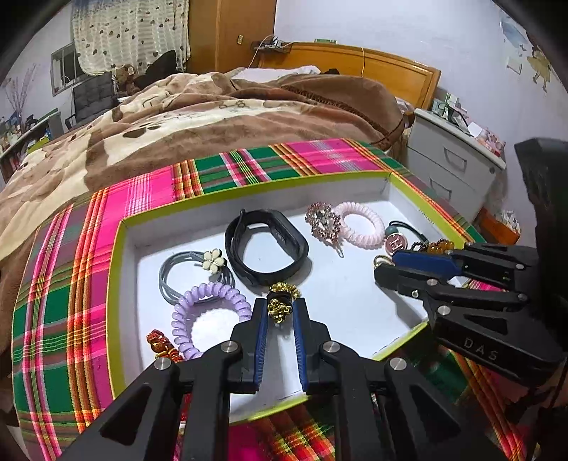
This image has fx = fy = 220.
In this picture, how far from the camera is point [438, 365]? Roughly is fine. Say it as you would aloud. one hundred thirteen millimetres
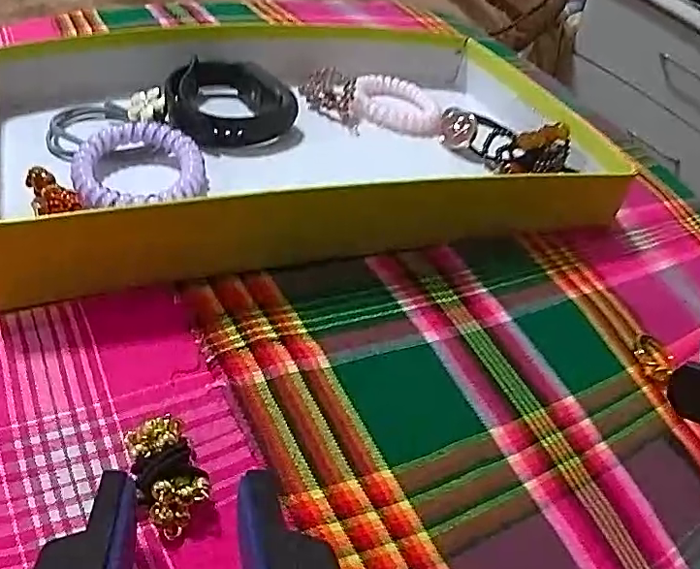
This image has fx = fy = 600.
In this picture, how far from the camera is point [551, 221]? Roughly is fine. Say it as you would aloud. two hundred fifty-seven millimetres
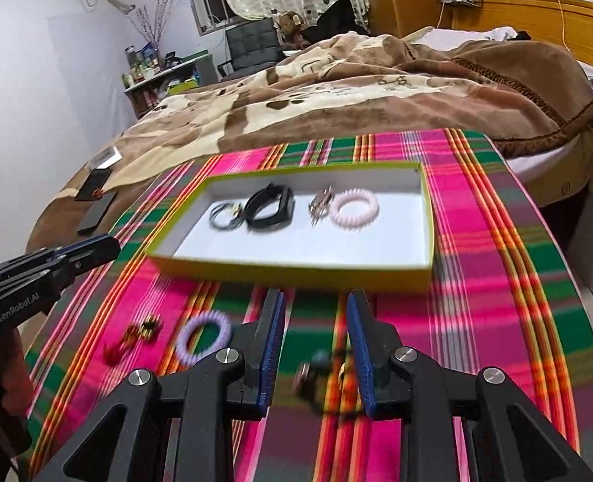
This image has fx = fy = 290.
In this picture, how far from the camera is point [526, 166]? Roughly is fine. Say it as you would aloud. four hundred seventy millimetres
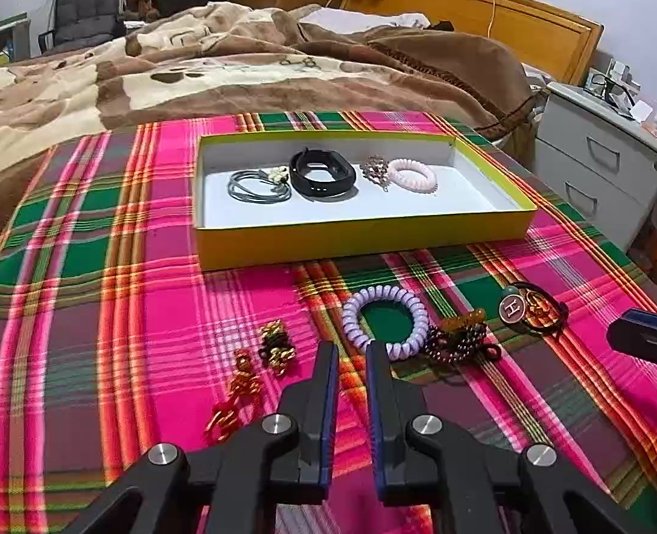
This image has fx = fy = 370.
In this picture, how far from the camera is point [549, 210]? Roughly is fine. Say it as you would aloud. three hundred sixty-one millimetres
